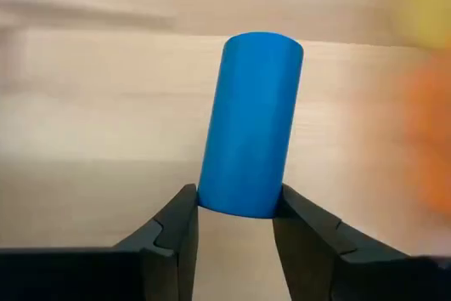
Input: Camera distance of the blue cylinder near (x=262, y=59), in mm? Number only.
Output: 94
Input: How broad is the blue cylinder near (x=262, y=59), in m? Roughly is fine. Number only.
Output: 0.03
